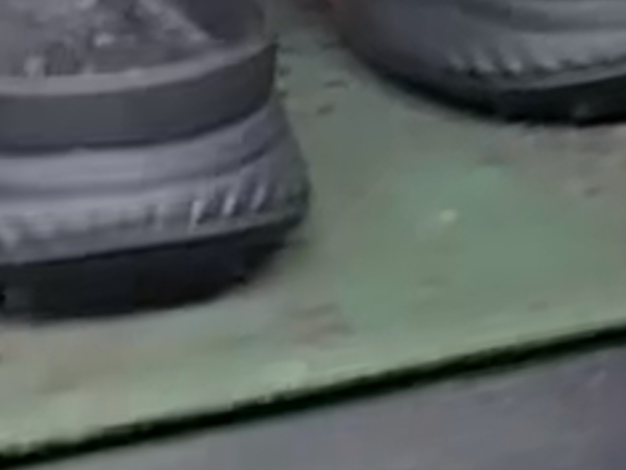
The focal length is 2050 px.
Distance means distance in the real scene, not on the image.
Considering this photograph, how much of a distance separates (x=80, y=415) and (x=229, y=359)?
0.100ft

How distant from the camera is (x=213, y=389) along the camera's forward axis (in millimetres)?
356

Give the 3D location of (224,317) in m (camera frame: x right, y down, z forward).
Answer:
(-0.016, 0.015, 0.377)

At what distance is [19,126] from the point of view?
1.150 ft

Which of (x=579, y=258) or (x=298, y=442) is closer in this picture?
(x=298, y=442)

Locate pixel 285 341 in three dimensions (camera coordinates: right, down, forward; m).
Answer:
(-0.005, 0.019, 0.369)

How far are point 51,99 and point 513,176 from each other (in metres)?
0.123

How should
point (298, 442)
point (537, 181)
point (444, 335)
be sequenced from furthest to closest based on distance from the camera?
point (537, 181) → point (444, 335) → point (298, 442)

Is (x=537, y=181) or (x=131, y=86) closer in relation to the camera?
(x=131, y=86)

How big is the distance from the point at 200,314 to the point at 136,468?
2.21 inches

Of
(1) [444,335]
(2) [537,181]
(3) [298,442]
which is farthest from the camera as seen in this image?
(2) [537,181]

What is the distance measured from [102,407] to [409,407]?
5.4 centimetres

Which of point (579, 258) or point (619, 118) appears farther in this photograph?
point (619, 118)

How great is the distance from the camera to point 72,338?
1.206ft

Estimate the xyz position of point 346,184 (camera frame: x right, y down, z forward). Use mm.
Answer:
(7, -11, 428)

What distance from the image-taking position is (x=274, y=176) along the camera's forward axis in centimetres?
37.5

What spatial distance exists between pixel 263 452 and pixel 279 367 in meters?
0.038

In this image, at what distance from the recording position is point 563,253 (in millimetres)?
400

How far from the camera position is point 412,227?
1.349ft

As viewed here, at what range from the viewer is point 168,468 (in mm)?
324

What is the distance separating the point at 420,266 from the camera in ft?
1.297

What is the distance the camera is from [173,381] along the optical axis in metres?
0.356
